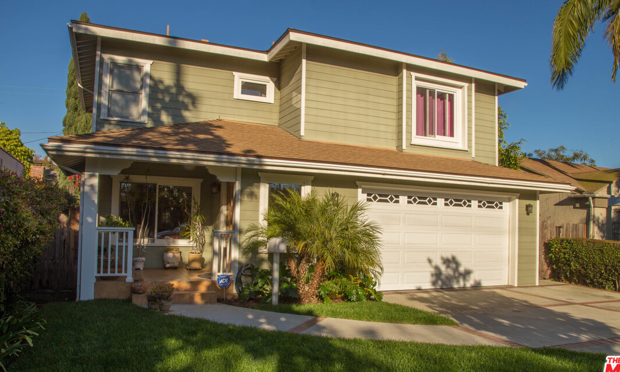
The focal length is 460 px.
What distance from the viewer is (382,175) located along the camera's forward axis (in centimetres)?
928

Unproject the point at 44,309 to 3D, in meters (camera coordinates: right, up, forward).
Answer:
(-3.82, -1.78, 6.55)

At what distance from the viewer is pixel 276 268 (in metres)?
8.13

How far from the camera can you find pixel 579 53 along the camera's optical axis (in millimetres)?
12017

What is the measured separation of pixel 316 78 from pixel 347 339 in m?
6.75

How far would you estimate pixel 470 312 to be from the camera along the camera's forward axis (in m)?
8.22

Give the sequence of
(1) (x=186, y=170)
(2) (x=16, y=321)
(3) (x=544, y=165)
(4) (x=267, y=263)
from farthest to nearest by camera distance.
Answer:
(3) (x=544, y=165) → (1) (x=186, y=170) → (4) (x=267, y=263) → (2) (x=16, y=321)

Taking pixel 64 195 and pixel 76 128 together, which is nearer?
pixel 64 195

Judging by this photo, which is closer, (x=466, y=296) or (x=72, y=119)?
(x=466, y=296)

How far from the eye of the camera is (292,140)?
1016cm

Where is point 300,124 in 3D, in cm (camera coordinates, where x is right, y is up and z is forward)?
(-23, 142, 1047)

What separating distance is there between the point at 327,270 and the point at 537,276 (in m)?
6.46

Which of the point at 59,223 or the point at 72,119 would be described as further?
the point at 72,119

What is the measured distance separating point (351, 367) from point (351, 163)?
16.3ft

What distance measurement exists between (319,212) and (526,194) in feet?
21.2

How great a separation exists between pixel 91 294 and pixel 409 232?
259 inches

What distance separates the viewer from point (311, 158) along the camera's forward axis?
8.76 metres

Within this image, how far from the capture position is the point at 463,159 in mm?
12085

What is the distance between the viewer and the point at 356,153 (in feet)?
33.0

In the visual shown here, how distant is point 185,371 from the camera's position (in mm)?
4201

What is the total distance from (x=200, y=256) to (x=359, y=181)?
3.94 meters

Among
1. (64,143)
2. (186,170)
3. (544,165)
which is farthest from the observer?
(544,165)

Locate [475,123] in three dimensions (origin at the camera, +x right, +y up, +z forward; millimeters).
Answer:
(4520, 1702, 12519)
